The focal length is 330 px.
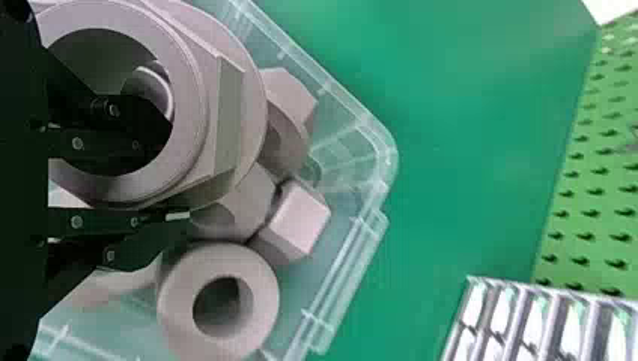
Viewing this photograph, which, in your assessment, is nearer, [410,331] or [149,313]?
[149,313]

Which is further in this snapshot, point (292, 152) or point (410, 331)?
point (410, 331)

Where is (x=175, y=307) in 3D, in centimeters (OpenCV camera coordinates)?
(-11.1, 9.5, 24.6)

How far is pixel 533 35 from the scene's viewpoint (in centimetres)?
72.6

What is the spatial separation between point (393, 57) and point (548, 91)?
438 mm

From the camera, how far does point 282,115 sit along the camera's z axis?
26.3 cm

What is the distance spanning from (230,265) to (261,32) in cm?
19.8

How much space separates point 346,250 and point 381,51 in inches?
14.45

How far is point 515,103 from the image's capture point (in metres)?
0.66

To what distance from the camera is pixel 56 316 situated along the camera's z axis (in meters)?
0.20

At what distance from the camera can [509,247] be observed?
1.955 feet

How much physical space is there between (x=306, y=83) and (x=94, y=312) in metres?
0.25

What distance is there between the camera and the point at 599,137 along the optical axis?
2.222ft

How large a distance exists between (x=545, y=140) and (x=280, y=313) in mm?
687

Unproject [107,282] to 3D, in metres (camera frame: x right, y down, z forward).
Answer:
(-0.150, 0.070, 0.227)

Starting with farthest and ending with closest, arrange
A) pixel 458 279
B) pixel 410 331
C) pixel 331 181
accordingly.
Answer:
pixel 458 279, pixel 410 331, pixel 331 181

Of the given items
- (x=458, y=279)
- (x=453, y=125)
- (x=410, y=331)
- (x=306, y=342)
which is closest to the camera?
(x=306, y=342)

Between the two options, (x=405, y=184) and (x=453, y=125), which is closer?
(x=405, y=184)

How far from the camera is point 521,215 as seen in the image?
0.62 metres

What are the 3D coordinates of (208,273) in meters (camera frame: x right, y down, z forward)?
(-0.089, 0.072, 0.259)

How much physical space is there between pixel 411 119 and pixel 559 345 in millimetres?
358

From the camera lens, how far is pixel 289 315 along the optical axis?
283mm

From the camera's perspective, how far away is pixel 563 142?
0.72m
